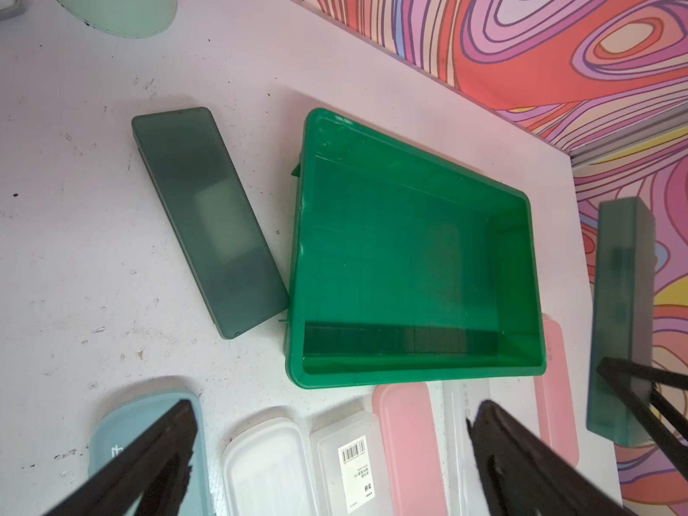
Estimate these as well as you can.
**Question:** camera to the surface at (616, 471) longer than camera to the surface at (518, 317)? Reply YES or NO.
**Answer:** YES

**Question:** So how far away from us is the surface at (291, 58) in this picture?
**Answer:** 351 millimeters

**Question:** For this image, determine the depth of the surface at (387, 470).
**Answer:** 305 millimeters

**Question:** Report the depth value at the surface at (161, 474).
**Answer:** 78 millimeters

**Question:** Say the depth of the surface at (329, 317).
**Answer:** 319 millimeters

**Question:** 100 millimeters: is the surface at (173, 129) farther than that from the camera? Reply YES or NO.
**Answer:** YES

